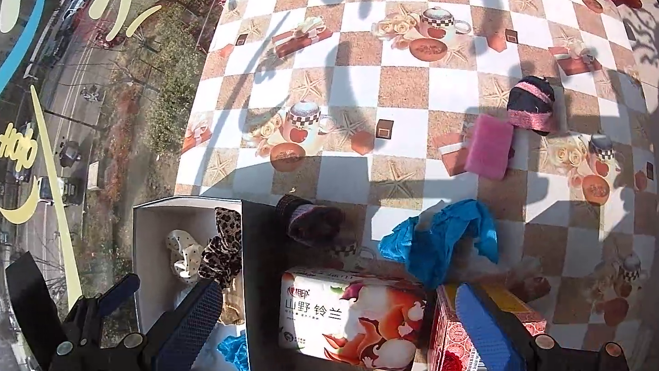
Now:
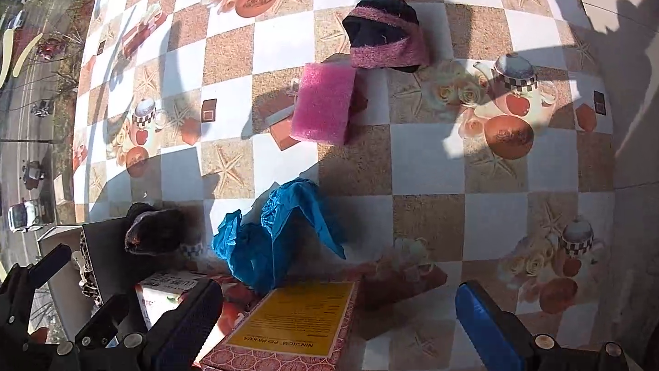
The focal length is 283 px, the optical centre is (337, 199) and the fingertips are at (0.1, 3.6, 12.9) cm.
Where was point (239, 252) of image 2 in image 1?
[412, 253]
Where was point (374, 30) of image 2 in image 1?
[532, 101]
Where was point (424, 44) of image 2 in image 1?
[554, 117]
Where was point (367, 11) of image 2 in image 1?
[531, 87]
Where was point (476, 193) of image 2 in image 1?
[574, 228]
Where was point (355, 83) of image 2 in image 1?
[512, 137]
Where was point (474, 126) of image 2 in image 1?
[576, 180]
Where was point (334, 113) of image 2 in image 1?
[499, 156]
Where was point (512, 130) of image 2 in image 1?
[598, 185]
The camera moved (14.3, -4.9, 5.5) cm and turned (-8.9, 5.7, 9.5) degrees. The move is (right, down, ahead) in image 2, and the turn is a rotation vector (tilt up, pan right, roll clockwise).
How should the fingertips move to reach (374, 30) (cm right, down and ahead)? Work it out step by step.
Same point in image 1: (532, 101)
Lens distortion: too large to triangulate
Depth by eye ≈ 19.5 cm
Right of the camera ≈ 2.9 cm
Down from the camera ≈ -13.4 cm
From the fingertips = (right, down, depth) - fingertips = (2.9, -13.4, 19.5) - (0.1, 3.6, 12.9) = (2.8, -17.0, 6.6) cm
Between the fingers? no
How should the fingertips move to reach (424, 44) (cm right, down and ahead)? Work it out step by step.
Same point in image 1: (554, 117)
Lens distortion: too large to triangulate
Depth by eye ≈ 20.5 cm
Right of the camera ≈ 7.3 cm
Down from the camera ≈ -13.0 cm
From the fingertips = (right, down, depth) - fingertips = (7.3, -13.0, 20.5) - (0.1, 3.6, 12.9) = (7.2, -16.6, 7.6) cm
Between the fingers? no
